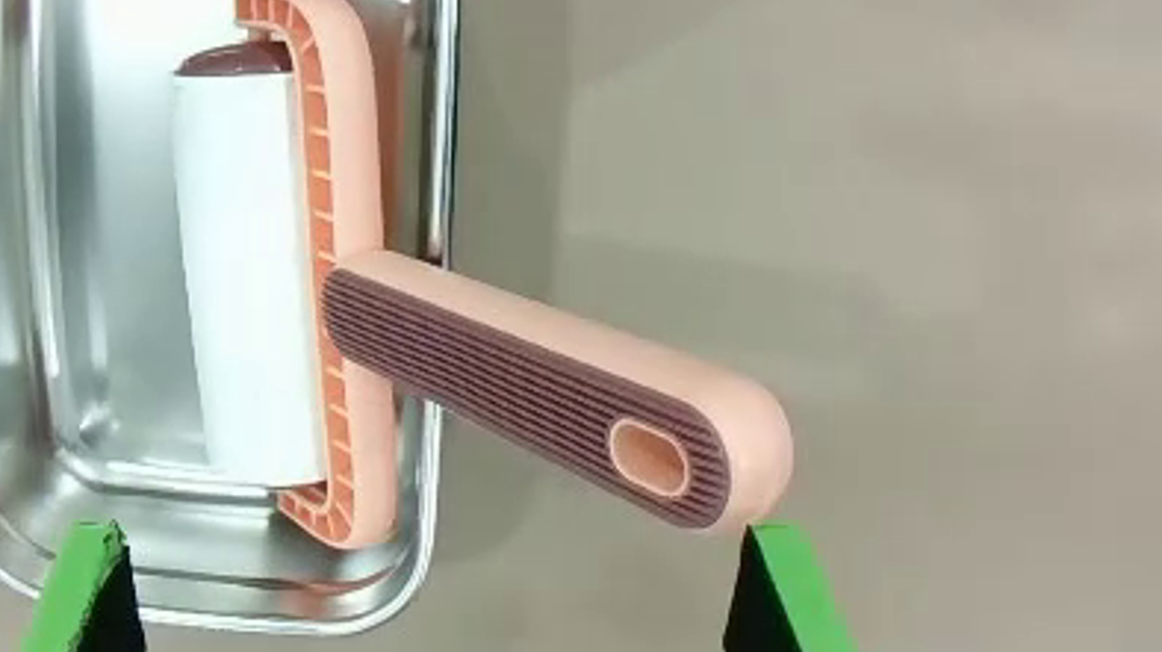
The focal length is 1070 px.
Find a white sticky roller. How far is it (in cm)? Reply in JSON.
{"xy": [237, 110], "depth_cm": 23.1}
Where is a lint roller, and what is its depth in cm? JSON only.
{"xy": [676, 435], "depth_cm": 15.7}
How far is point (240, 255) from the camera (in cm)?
24.1
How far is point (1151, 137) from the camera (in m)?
0.266
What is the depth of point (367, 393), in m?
0.236
